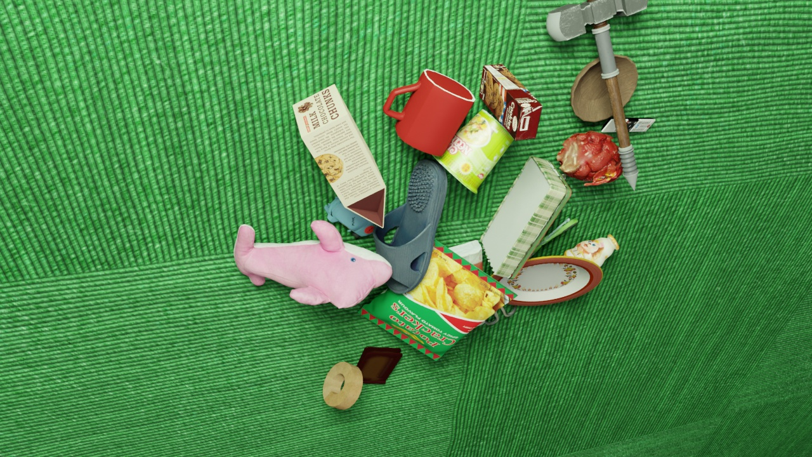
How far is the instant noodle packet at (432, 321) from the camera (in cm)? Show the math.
Edge pixels: (361, 313), (513, 295)
Real size ≈ 29.1 cm
Size in the image = √((513 - 361)² + (313 - 295)²) = 153 px
Focal length ≈ 580 px
Distance = focal length × real size / size in the image = 580 × 29.1 / 153 = 110.3 cm
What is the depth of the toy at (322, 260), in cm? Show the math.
Edge pixels: (239, 227), (382, 285)
Real size ≈ 25.3 cm
Size in the image = √((382 - 239)² + (285 - 227)²) = 154 px
Distance = focal length × real size / size in the image = 580 × 25.3 / 154 = 95.3 cm
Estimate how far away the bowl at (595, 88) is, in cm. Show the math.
Edge pixels: (571, 87), (636, 86)
Real size ≈ 10.6 cm
Size in the image = √((636 - 571)² + (87 - 86)²) = 65 px
Distance = focal length × real size / size in the image = 580 × 10.6 / 65 = 94.6 cm
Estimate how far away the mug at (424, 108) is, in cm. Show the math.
Edge pixels: (446, 75), (406, 144)
Real size ≈ 11.7 cm
Size in the image = √((446 - 406)² + (144 - 75)²) = 80 px
Distance = focal length × real size / size in the image = 580 × 11.7 / 80 = 84.8 cm
